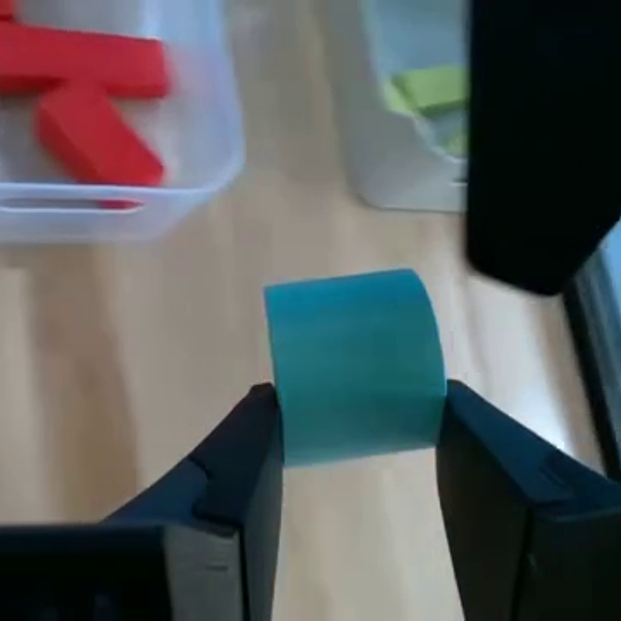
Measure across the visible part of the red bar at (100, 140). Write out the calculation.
Physical span ≈ 3.7 cm
Edges: (66, 168), (125, 121)
Span in the image = √((125 − 66)² + (168 − 121)²) = 75 px
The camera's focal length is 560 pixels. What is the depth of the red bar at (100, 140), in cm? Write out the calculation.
Depth = focal length × physical span / span in the image = 560 × 3.7 / 75 = 27.6 cm
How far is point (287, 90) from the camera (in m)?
0.36
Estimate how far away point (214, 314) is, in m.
0.30
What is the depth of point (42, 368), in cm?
26.0
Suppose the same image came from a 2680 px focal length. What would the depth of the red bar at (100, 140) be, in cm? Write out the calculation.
Depth = focal length × physical span / span in the image = 2680 × 3.7 / 75 = 132.2 cm
